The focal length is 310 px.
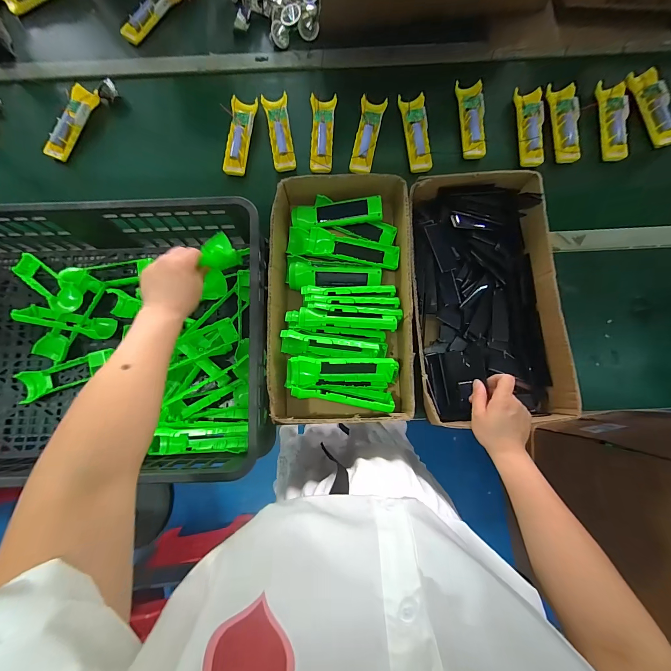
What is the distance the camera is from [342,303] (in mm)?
528

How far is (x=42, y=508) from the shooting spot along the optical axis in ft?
0.732

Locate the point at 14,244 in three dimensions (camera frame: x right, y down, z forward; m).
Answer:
(-0.599, -0.170, 0.577)

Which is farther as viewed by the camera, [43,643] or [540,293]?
[540,293]

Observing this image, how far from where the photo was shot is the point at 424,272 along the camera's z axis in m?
0.529

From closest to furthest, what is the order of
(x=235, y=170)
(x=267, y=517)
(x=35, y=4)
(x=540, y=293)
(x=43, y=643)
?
(x=43, y=643), (x=267, y=517), (x=540, y=293), (x=235, y=170), (x=35, y=4)

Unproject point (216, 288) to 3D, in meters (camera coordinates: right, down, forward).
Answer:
(-0.213, -0.084, 0.551)

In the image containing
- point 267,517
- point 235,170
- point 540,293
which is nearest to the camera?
point 267,517

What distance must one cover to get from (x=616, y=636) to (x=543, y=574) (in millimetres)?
68

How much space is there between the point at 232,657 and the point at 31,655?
9.7 centimetres

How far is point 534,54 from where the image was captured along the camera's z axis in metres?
0.659

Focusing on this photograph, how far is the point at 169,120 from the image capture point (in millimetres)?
723

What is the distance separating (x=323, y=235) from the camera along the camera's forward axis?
560mm

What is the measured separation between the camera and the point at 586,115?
659 mm

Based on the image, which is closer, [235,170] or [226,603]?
[226,603]

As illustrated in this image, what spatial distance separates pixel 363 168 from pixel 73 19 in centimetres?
79.0

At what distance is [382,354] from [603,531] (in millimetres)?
686

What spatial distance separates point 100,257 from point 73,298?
99 mm

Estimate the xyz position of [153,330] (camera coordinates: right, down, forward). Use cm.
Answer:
(-21.1, -0.6, 35.8)

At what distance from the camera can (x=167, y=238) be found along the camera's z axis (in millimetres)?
574

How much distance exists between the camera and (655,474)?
57.7cm

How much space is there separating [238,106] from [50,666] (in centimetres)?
81.2

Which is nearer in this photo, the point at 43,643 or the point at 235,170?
the point at 43,643
